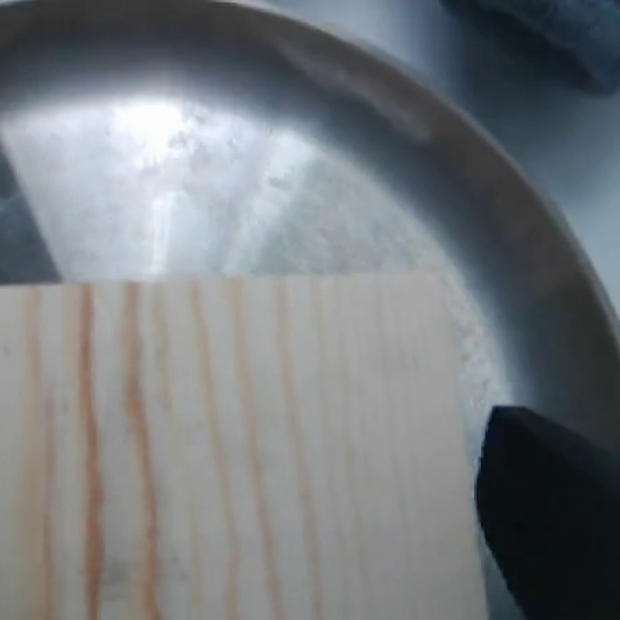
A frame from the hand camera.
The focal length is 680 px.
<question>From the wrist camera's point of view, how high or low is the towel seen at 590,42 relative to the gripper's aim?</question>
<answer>7 centimetres up</answer>
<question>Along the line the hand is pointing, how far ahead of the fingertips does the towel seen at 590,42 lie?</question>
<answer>10 centimetres</answer>
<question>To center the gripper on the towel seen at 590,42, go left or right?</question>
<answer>right</answer>
